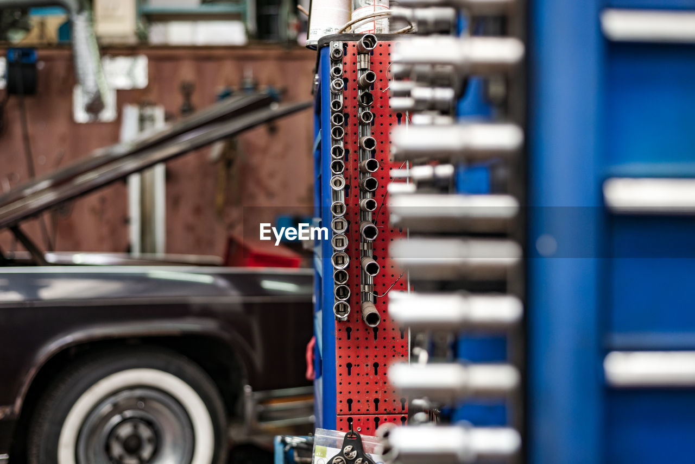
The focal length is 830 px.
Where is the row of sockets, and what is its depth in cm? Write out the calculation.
Position in the image: (362, 182)
Edges: (359, 40), (367, 324)
Apparent span = sqrt((367 - 359)^2 + (324 - 40)^2) = 284 px
Actual span ≈ 54.7 cm
Depth = focal length * actual span / apparent span = 830 * 54.7 / 284 = 159.9 cm
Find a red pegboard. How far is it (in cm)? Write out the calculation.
Position in the image: (355, 334)
Edges: (369, 428), (380, 42)
Apparent span = sqrt((380 - 369)^2 + (428 - 42)^2) = 386 px
Actual span ≈ 75.5 cm
Depth = focal length * actual span / apparent span = 830 * 75.5 / 386 = 162.3 cm
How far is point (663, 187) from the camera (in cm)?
95.9
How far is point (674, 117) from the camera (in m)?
0.980
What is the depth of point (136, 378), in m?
2.060
